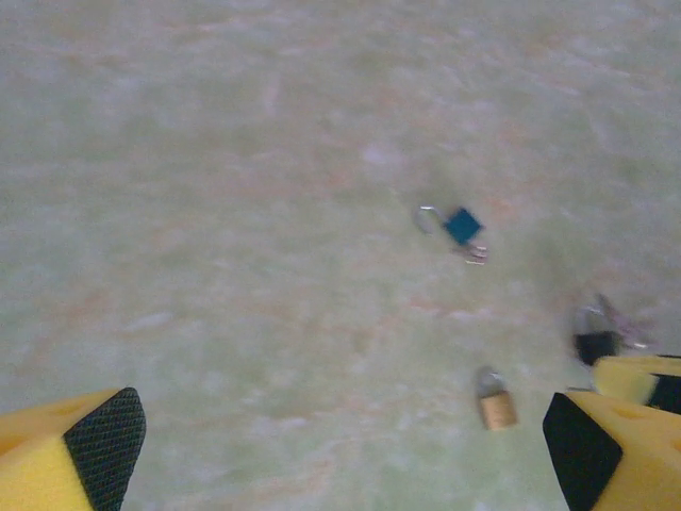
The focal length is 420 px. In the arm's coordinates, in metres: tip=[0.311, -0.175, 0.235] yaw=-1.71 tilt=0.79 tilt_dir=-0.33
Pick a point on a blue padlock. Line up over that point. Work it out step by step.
Blue padlock: pixel (462, 226)
Spot straight below the gripper: (289, 373)
Gap right in the image ~ 0.136 m
Gap up in the image ~ 0.118 m
Image right, in the arm's axes = (cos(yaw), sin(yaw)) = (cos(-1.71), sin(-1.71)) = (-0.139, -0.990)
Image up, in the arm's axes = (-sin(yaw), cos(yaw)) = (0.990, -0.139)
Move = gap right * image right + gap up * image up = 0.136 * (-0.139, -0.990) + 0.118 * (0.990, -0.139) = (0.098, -0.151) m
Target = tip + move = (0.311, -0.175) + (0.098, -0.151) = (0.409, -0.326) m
Distance to move = sqrt(0.098**2 + (-0.151)**2) = 0.180 m
Lined up before the move (within 0.02 m)? 0.180 >= 0.02, so no
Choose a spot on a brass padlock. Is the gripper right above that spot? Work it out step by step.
Brass padlock: pixel (497, 409)
Spot straight below the gripper: (289, 373)
Gap right in the image ~ 0.162 m
Gap up in the image ~ -0.025 m
Image right, in the arm's axes = (cos(yaw), sin(yaw)) = (cos(-1.71), sin(-1.71)) = (-0.139, -0.990)
Image up, in the arm's axes = (-sin(yaw), cos(yaw)) = (0.990, -0.139)
Move = gap right * image right + gap up * image up = 0.162 * (-0.139, -0.990) + (-0.025) * (0.990, -0.139) = (-0.047, -0.157) m
Target = tip + move = (0.311, -0.175) + (-0.047, -0.157) = (0.264, -0.332) m
Distance to move = sqrt((-0.047)**2 + (-0.157)**2) = 0.164 m
Lined up (within 0.02 m)? 0.164 >= 0.02, so no
